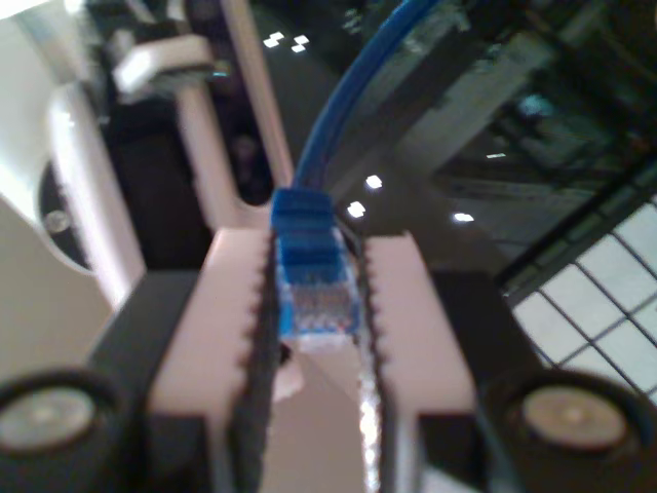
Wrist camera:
(1) From the camera, how far is pixel (589, 259)?
Solution: 2.31 metres
(2) Is pixel (628, 353) out past 5 metres from the camera? Write 1 for yes and 0 for no.
Solution: 0
(3) Could you estimate how far pixel (541, 248) is from the camera?
Solution: 2.51 metres
(4) How far from the camera would you say pixel (433, 89) is?
Solution: 2.28 metres
(5) Depth of pixel (625, 354) from the viewer?
Solution: 2.30 metres
(6) Please tell me the depth of pixel (618, 361) as seen from the camera.
Solution: 2.32 metres
(7) How far back from the lens is pixel (412, 212)?
Solution: 2.89 metres
(8) how far apart pixel (589, 259) and pixel (433, 89)
Solution: 0.84 metres
